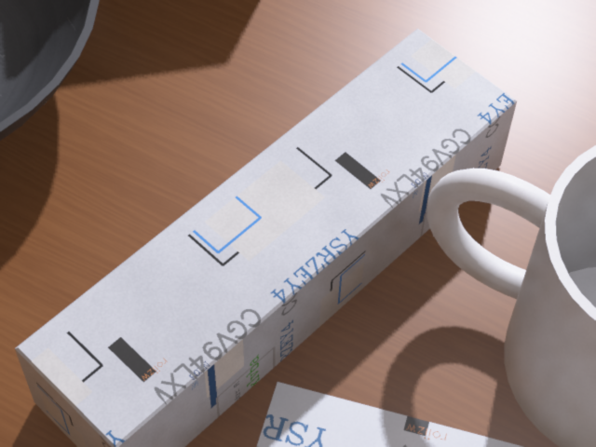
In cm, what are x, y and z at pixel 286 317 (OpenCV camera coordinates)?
(-0.4, 2.9, 40.4)

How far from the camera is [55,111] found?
18.96 inches

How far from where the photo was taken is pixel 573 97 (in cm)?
48.9

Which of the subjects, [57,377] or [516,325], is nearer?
[57,377]

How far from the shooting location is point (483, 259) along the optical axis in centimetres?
42.1

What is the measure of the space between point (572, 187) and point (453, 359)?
0.08 m

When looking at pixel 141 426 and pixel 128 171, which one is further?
pixel 128 171

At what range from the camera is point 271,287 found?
397 mm

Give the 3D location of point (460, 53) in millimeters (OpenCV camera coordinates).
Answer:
(63, -66, 500)

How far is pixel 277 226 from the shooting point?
409 mm

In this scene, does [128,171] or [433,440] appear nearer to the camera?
[433,440]

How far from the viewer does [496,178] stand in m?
0.39

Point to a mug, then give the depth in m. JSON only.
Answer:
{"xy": [546, 293], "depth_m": 0.369}

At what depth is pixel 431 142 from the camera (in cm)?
42.8

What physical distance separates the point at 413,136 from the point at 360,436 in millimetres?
100

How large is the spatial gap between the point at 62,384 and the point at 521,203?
0.475ft

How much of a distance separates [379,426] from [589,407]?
69 mm

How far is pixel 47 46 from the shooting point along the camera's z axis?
0.48 m
